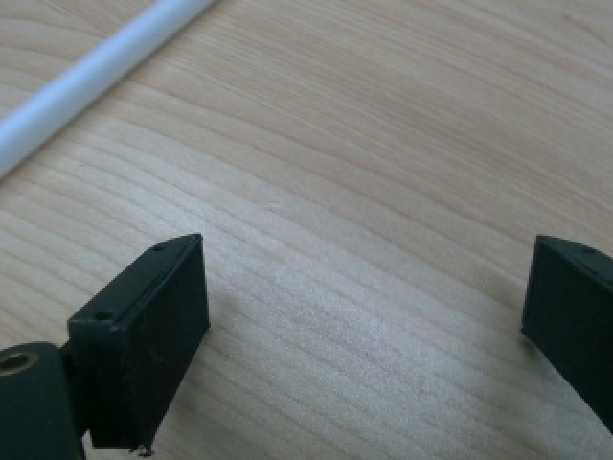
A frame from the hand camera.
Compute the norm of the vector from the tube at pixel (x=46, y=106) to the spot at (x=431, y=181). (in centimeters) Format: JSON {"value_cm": 12.4}
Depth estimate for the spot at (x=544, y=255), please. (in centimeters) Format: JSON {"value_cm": 7.9}
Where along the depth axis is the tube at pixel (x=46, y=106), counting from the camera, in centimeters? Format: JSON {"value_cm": 13.7}
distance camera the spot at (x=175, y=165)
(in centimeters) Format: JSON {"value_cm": 12.9}
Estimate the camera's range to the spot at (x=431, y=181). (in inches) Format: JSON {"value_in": 4.8}
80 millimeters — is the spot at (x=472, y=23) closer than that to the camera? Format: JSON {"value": false}
